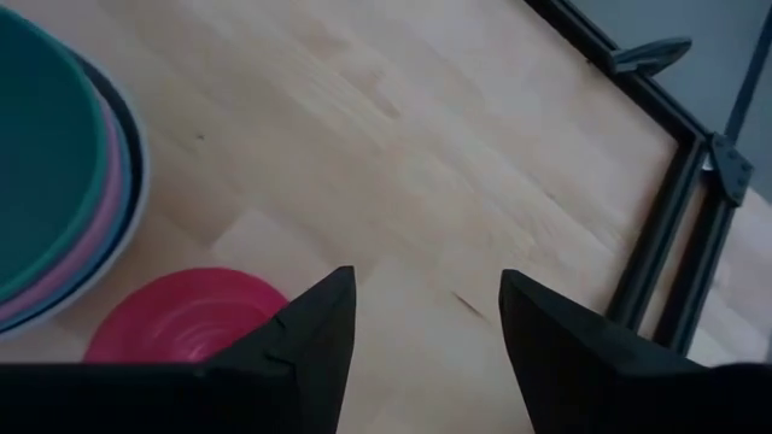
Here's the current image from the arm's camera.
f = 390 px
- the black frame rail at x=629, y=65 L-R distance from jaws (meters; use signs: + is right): 0.242
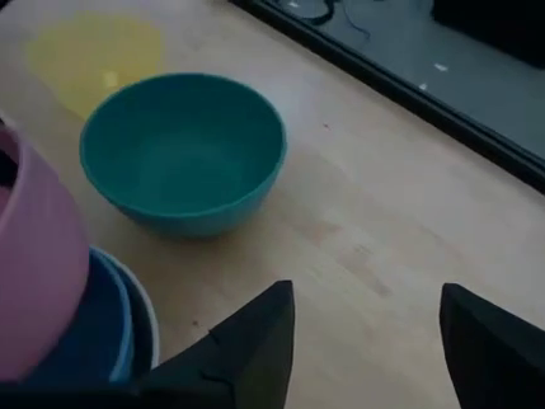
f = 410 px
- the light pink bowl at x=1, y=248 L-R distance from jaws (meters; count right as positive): -0.131
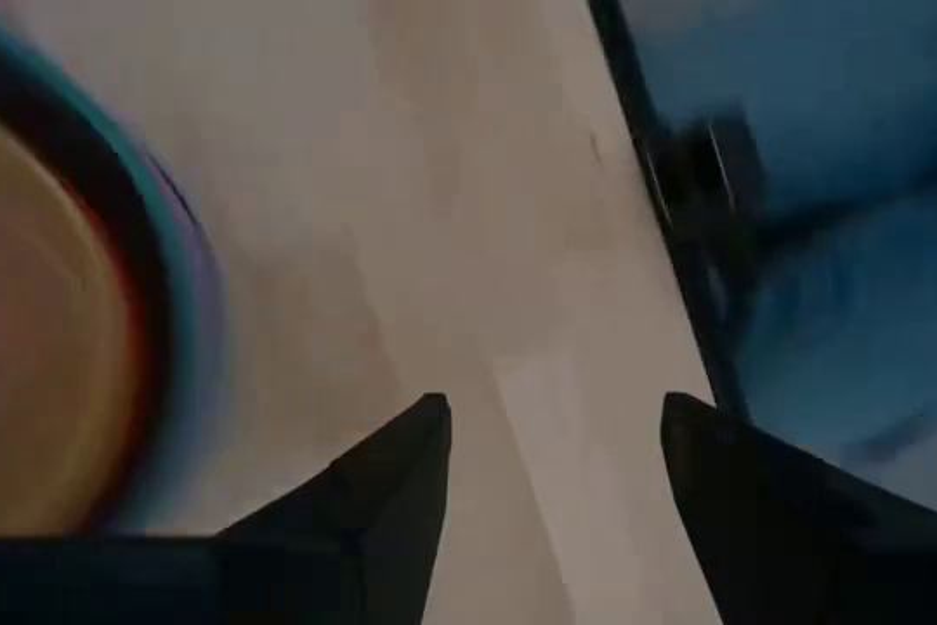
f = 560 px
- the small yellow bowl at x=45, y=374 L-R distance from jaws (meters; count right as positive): -0.139
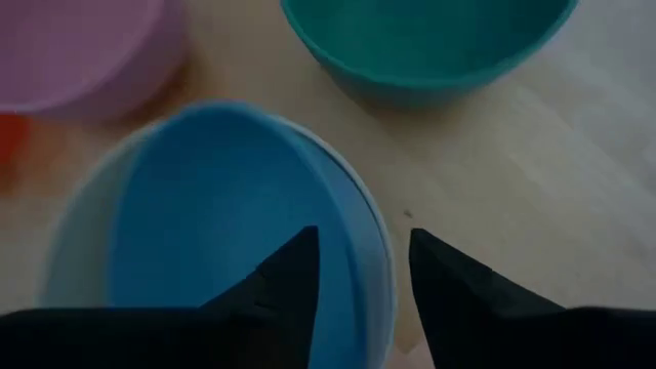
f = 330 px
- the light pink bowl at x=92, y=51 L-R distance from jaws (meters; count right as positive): -0.197
